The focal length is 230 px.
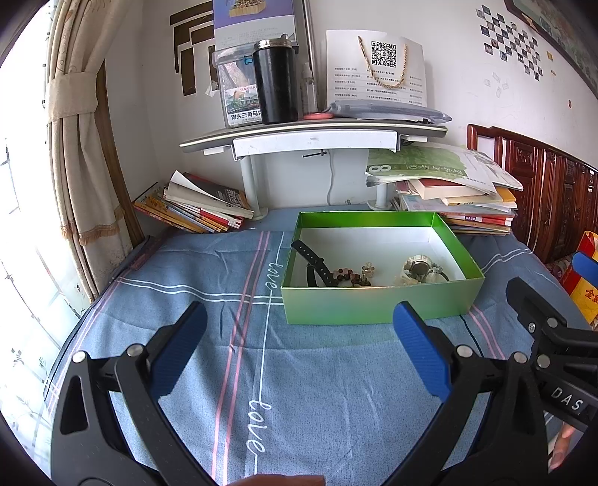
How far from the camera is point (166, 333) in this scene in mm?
71

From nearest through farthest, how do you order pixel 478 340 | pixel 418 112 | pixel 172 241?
1. pixel 478 340
2. pixel 418 112
3. pixel 172 241

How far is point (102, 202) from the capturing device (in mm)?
355

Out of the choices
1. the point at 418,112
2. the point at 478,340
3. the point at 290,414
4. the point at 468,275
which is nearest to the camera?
the point at 290,414

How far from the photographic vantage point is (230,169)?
611 millimetres

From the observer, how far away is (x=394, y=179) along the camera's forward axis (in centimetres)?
36.0

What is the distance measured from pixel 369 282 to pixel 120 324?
0.445m

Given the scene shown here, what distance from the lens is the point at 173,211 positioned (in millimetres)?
512

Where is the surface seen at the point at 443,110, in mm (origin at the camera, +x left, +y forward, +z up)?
(-425, 499, 373)

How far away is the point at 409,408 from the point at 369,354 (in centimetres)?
8.9

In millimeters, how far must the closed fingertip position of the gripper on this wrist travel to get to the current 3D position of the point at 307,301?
147

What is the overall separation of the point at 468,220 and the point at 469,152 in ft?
0.560

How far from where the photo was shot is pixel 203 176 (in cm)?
62.1

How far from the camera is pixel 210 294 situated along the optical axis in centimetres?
36.6

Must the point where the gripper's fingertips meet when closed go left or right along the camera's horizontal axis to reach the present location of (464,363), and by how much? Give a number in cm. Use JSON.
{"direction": "right", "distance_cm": 5.4}

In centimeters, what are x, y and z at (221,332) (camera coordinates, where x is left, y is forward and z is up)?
(11.0, 29.6, -13.6)

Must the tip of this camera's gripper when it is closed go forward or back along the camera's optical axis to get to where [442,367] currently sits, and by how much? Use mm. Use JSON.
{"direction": "back", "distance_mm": 76}

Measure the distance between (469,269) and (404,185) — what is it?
235 millimetres

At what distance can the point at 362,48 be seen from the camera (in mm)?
338

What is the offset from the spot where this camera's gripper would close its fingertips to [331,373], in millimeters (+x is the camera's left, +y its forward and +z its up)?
(-38, 102, -124)

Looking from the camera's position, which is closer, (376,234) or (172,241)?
(376,234)

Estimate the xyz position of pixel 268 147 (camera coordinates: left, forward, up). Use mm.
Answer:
(43, 314, 130)

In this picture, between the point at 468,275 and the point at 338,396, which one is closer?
the point at 338,396

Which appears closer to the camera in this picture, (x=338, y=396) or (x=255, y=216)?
(x=338, y=396)

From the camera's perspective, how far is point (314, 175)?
24.57 inches

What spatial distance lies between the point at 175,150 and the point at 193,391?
24.58 inches

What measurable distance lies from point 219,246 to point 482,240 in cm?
58.8
